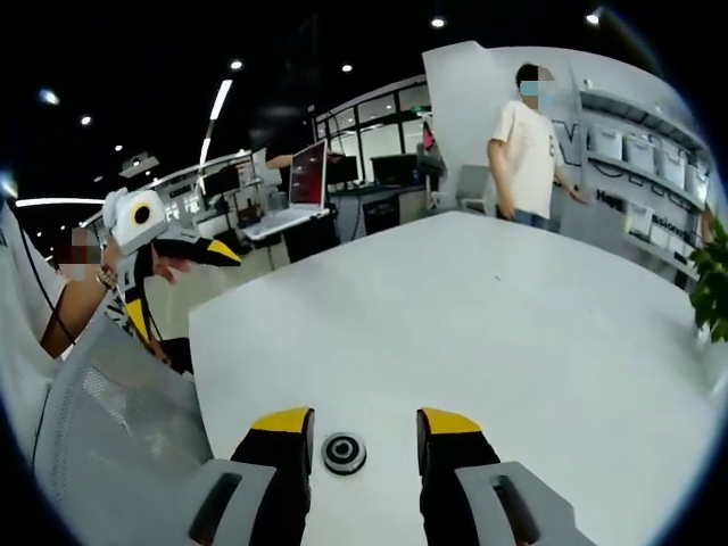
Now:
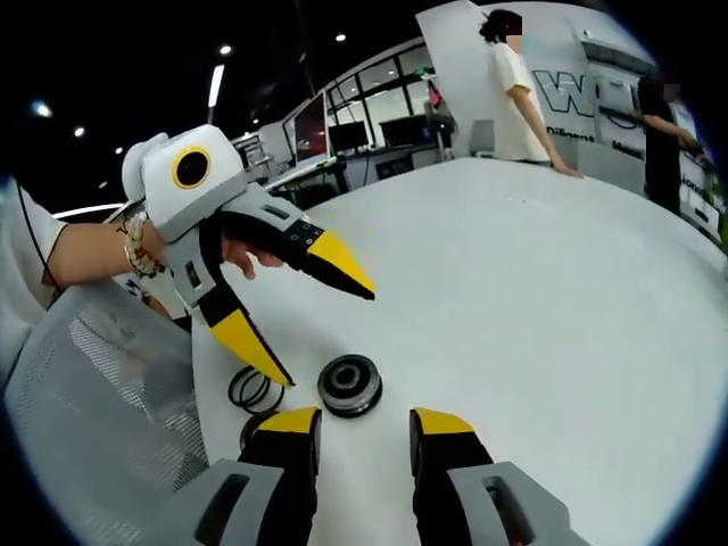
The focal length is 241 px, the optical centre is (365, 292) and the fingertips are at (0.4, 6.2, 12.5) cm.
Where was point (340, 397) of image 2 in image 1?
[338, 462]
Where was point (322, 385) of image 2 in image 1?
[324, 451]
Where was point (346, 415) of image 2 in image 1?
[341, 473]
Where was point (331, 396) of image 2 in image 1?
[331, 460]
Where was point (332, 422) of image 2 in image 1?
[331, 477]
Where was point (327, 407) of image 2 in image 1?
[326, 466]
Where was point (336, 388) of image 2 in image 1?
[335, 456]
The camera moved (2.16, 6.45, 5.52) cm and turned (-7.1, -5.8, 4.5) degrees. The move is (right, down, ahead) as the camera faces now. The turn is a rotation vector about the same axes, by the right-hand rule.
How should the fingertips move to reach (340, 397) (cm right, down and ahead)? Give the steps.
Same point in image 1: (338, 462)
Lens distortion: too large to triangulate
Depth by eye ≈ 13.9 cm
Right of the camera ≈ -1.6 cm
Down from the camera ≈ 6.5 cm
From the fingertips = (right, down, depth) - fingertips = (-1.6, 6.5, 13.9) - (0.4, 6.2, 12.5) = (-2.0, 0.3, 1.4) cm
Would the fingertips close on that exact spot? maybe
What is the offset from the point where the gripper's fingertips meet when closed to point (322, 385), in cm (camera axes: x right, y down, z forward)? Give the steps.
Same point in image 1: (324, 451)
Lens distortion: too large to triangulate
Depth by eye ≈ 14.9 cm
Right of the camera ≈ -2.9 cm
Down from the camera ≈ 6.1 cm
From the fingertips = (right, down, depth) - fingertips = (-2.9, 6.1, 14.9) - (0.4, 6.2, 12.5) = (-3.3, -0.1, 2.4) cm
Would the fingertips close on that exact spot? no
